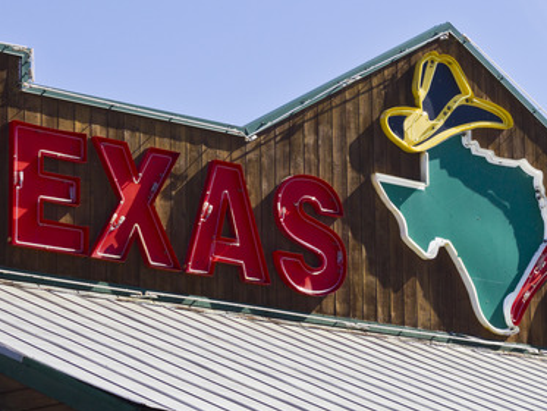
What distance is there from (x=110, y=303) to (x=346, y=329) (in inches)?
131

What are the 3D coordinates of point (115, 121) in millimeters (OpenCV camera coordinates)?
(-1695, -906, 16574)

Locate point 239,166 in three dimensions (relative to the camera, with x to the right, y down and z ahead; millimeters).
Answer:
(-380, -440, 17380)

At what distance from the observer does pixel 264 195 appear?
1765 centimetres

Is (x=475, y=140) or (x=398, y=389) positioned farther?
(x=475, y=140)

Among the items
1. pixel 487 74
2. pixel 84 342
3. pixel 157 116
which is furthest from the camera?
pixel 487 74

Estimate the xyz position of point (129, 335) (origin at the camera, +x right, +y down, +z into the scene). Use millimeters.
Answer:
(-1321, 1197, 14282)

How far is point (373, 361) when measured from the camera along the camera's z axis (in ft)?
53.4

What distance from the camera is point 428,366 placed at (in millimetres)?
16924

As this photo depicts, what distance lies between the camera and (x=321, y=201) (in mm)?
18086

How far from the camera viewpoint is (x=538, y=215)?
20.2 meters

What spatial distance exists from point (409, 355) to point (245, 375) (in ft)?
13.7

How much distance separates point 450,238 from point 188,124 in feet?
13.1

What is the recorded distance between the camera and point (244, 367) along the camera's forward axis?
13881 millimetres

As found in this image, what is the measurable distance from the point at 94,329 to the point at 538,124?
27.6ft

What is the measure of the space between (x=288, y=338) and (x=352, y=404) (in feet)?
9.99

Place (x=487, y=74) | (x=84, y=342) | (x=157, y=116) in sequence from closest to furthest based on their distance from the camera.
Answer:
(x=84, y=342) → (x=157, y=116) → (x=487, y=74)

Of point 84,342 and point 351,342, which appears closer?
point 84,342

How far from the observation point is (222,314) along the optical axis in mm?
16733

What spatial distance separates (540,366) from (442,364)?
90.4 inches

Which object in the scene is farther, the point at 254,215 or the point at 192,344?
the point at 254,215

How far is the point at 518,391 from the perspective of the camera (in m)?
16.6

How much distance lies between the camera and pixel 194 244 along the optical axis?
16820 millimetres
